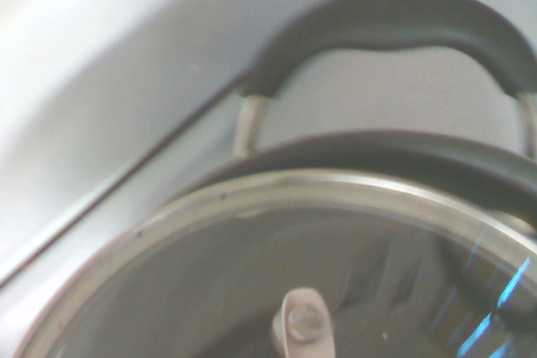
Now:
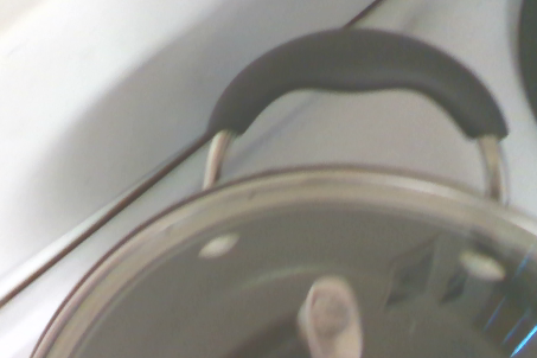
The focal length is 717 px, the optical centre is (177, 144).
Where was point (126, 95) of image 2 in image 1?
[149, 53]
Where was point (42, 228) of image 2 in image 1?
[67, 188]
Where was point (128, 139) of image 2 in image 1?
[151, 96]
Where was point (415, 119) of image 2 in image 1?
[445, 61]
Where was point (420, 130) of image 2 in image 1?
[450, 74]
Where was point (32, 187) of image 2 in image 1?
[57, 150]
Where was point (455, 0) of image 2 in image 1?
out of view
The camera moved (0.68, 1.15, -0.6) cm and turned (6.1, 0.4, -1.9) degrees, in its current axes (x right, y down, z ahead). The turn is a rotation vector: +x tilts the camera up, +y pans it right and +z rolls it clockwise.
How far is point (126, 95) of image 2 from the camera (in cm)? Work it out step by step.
Same point in image 1: (149, 53)
Lens distortion: small
With the camera's turn undone = (149, 53) rotated by (-6.1, -0.4, 1.9) degrees = (146, 129)
Shift in y = 129 - 95 = 34 px
Pixels from centre = 129 - 144 = -15 px
Depth = (focal length * move down - pixels from centre * move ahead) / shift = (717 * 1.15 - (-15) * (-0.6)) / 34 = (824.55 - 9) / 34 = 815.55 / 34 = 24.0 cm
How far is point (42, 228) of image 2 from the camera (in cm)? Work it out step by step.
Same point in image 1: (67, 188)
Lens distortion: small
With the camera's turn undone = (67, 188) rotated by (-6.1, -0.4, 1.9) degrees = (58, 262)
Shift in y = 262 - 228 = 34 px
Pixels from centre = 262 - 144 = 118 px
Depth = (focal length * move down - pixels from centre * move ahead) / shift = (717 * 1.15 - 118 * (-0.6)) / 34 = (824.55 - (-70.8)) / 34 = 895.35 / 34 = 26.3 cm
